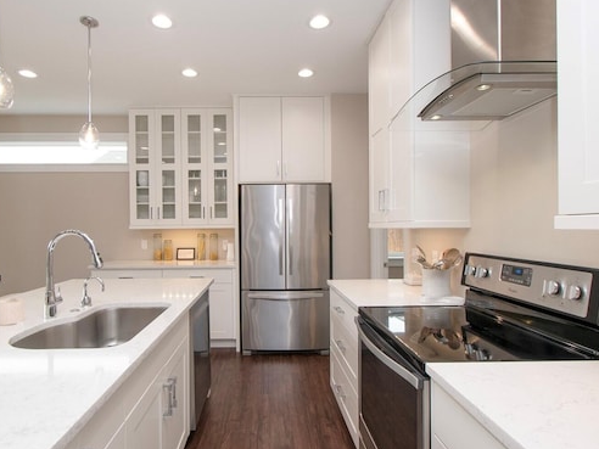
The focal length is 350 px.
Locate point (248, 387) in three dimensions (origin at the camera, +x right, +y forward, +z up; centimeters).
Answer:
(-41, 285, -132)

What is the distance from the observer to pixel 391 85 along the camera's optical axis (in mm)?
2185

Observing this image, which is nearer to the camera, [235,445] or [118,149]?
[235,445]

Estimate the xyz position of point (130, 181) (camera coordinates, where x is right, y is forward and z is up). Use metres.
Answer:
(-1.93, 3.93, 0.49)

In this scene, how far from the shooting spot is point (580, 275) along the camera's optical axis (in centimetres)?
116

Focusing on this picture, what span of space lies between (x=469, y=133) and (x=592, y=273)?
1.08m

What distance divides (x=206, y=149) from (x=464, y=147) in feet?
9.32

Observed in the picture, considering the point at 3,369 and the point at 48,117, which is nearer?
the point at 3,369

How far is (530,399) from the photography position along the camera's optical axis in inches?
32.7

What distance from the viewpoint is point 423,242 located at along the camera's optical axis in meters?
2.55

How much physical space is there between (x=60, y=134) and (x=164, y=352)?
3942mm

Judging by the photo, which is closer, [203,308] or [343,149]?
[203,308]

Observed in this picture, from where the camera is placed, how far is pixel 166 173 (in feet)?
13.1

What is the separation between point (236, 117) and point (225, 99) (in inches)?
11.7

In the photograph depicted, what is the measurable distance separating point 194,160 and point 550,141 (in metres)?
3.39

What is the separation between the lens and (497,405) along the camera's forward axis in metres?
0.80

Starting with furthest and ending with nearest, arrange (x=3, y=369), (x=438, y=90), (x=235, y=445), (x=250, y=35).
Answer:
(x=250, y=35), (x=235, y=445), (x=438, y=90), (x=3, y=369)

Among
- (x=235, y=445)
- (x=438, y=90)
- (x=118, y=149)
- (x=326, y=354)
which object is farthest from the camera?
(x=118, y=149)

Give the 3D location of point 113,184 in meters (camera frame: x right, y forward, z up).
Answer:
(-2.30, 4.26, 0.50)

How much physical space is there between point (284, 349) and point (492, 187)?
2531 mm

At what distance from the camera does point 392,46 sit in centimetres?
216

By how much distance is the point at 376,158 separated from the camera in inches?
97.8

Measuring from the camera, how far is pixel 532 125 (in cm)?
153
